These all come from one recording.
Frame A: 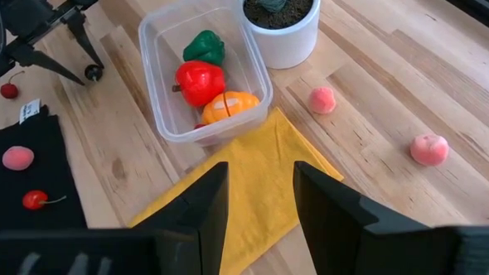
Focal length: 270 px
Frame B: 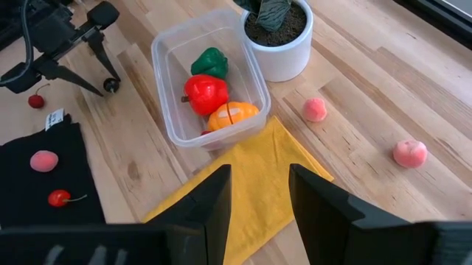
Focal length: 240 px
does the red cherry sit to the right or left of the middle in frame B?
Left.
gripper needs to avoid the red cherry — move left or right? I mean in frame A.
Right.
